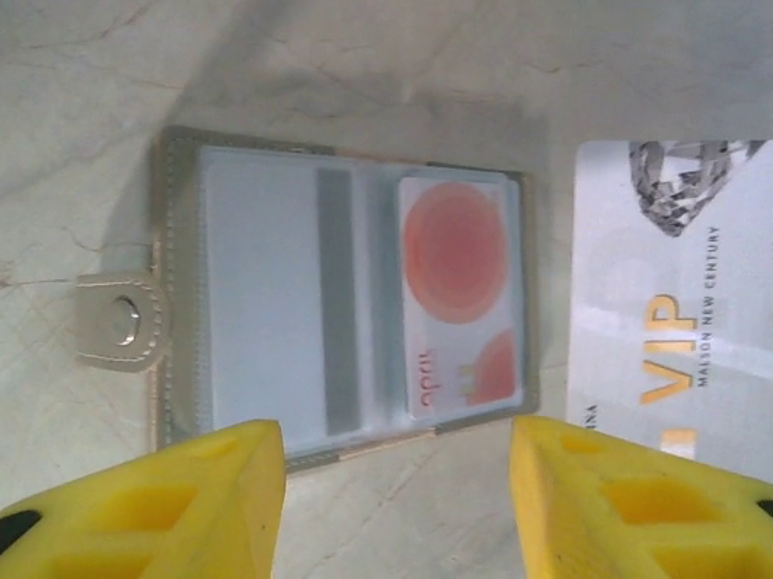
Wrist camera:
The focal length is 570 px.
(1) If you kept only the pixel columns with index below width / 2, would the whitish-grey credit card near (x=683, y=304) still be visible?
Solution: no
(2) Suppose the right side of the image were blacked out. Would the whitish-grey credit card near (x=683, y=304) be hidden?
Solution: yes
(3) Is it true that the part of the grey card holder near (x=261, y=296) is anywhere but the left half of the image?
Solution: no
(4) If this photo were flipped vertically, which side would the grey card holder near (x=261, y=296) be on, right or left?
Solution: left
